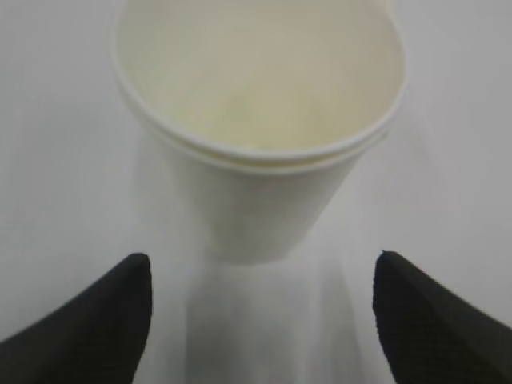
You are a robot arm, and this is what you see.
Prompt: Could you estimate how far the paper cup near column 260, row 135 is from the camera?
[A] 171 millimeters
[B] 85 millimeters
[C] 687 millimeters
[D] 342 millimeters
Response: [A] 171 millimeters

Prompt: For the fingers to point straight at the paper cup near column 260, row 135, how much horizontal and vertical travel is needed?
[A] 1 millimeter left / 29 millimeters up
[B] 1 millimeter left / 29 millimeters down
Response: [A] 1 millimeter left / 29 millimeters up

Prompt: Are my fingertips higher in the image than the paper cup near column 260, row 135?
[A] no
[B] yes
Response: [A] no

